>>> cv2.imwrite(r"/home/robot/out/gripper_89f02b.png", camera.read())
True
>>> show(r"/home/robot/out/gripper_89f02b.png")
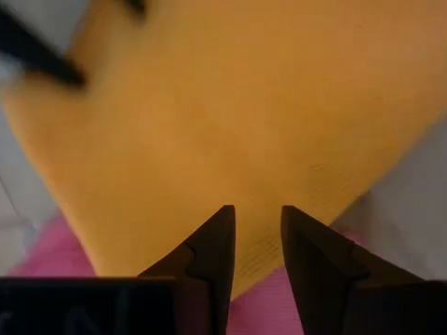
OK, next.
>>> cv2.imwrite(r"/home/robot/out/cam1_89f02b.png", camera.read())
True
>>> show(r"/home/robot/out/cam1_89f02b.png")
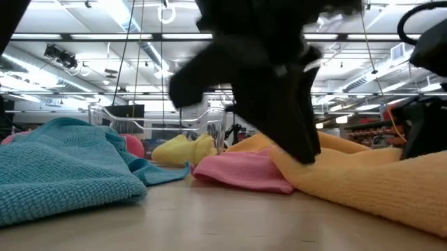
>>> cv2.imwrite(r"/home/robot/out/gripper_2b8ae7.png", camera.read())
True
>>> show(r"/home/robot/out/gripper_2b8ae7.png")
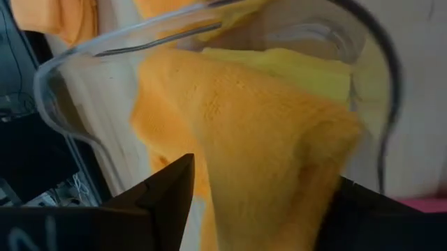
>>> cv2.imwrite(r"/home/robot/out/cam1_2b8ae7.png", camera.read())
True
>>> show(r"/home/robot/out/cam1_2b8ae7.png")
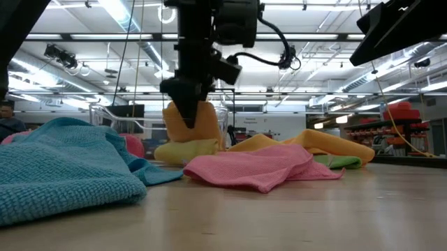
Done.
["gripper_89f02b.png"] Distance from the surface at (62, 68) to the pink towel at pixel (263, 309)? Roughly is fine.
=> 15 centimeters.
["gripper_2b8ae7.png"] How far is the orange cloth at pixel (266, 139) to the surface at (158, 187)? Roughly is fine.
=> 4 centimeters.
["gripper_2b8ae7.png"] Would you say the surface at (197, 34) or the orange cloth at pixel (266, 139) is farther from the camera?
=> The surface at (197, 34).
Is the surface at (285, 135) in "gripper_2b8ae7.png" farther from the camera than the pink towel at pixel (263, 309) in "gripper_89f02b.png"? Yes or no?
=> No.
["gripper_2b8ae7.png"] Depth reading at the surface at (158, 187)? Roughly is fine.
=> 7 centimeters.
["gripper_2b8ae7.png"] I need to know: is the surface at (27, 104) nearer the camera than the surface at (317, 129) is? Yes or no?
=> No.
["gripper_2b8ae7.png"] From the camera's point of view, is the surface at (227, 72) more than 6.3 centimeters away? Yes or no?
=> Yes.
